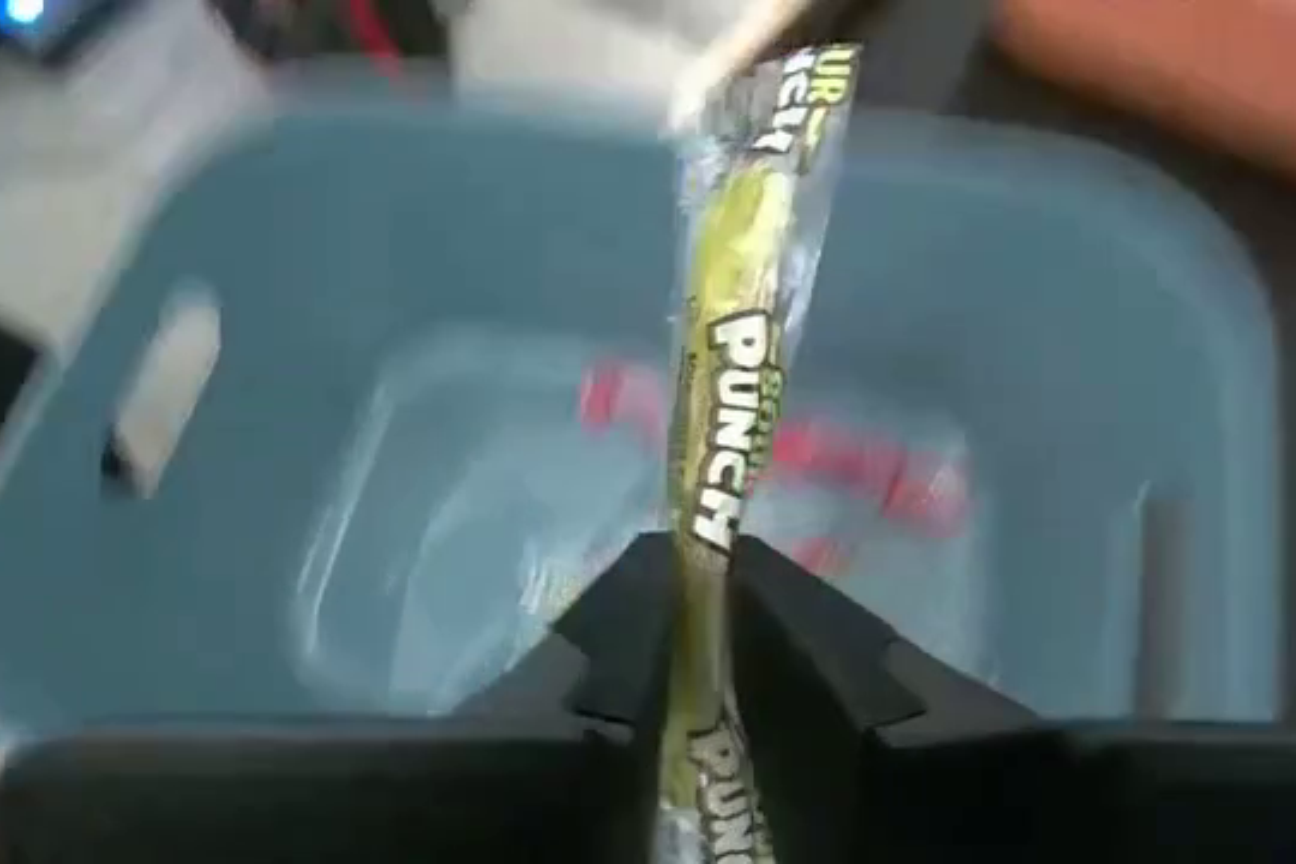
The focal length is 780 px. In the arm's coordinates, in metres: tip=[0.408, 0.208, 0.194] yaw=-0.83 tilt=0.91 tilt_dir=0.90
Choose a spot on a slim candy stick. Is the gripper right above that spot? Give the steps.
Slim candy stick: pixel (733, 361)
Where the gripper would land: (698, 575)
Offset right in the picture: about 0.008 m
Offset up in the picture: about 0.019 m
Picture right, in the arm's axes = (cos(yaw), sin(yaw)) = (cos(-0.83), sin(-0.83)) = (0.675, -0.738)
Picture up, in the arm's axes = (-sin(yaw), cos(yaw)) = (0.738, 0.675)
Move = offset right * picture right + offset up * picture up = 0.008 * (0.675, -0.738) + 0.019 * (0.738, 0.675) = (0.019, 0.007) m
Goal = tip + move = (0.408, 0.208) + (0.019, 0.007) = (0.427, 0.215) m
Length of the move = sqrt(0.019^2 + 0.007^2) = 0.02025 m
Lined up (within 0.02 m)? 0.02025 >= 0.02, so no
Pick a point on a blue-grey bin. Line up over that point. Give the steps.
Blue-grey bin: pixel (68, 519)
Where the gripper would land: (698, 575)
Offset right in the picture: about -0.175 m
Offset up in the picture: about 0.049 m
Picture right, in the arm's axes = (cos(yaw), sin(yaw)) = (cos(-0.83), sin(-0.83)) = (0.675, -0.738)
Picture up, in the arm's axes = (-sin(yaw), cos(yaw)) = (0.738, 0.675)
Move = offset right * picture right + offset up * picture up = -0.175 * (0.675, -0.738) + 0.049 * (0.738, 0.675) = (-0.082, 0.162) m
Goal = tip + move = (0.408, 0.208) + (-0.082, 0.162) = (0.326, 0.370) m
Length of the move = sqrt((-0.082)^2 + 0.162^2) = 0.182 m
Lined up before the move (within 0.02 m)? 0.182 >= 0.02, so no
